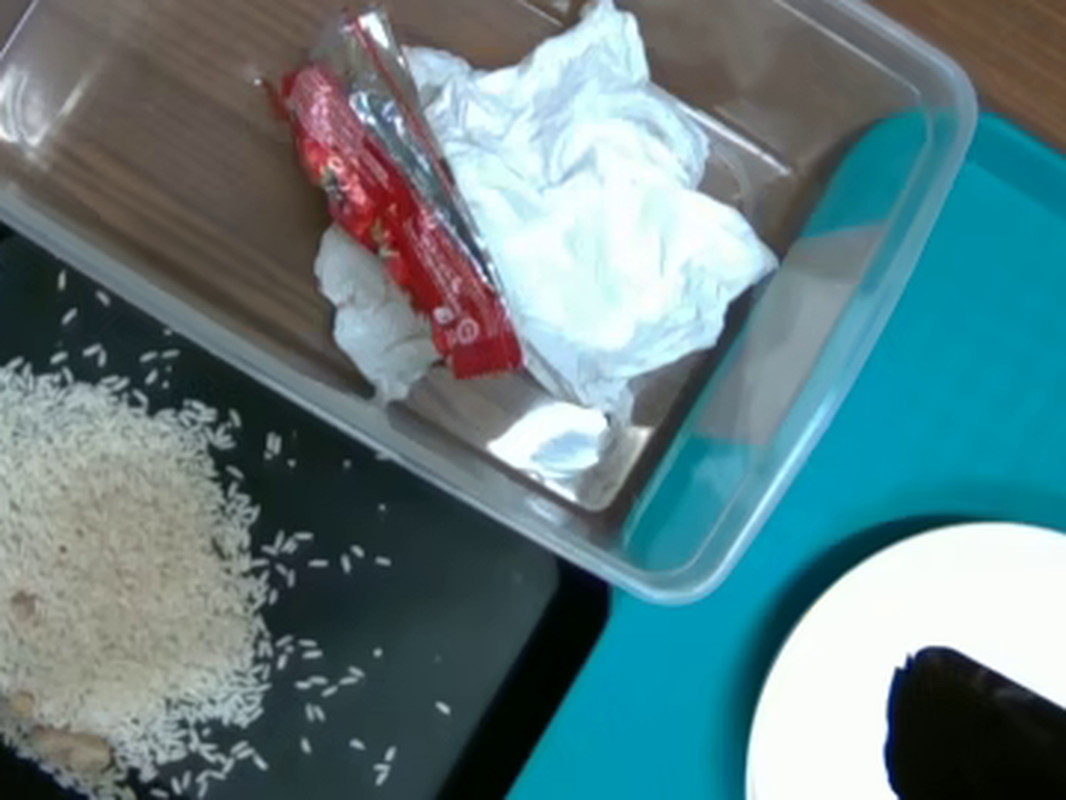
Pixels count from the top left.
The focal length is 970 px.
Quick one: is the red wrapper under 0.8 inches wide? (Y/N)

N.

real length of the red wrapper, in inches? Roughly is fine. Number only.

5

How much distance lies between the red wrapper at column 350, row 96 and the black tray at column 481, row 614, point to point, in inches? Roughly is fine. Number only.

8

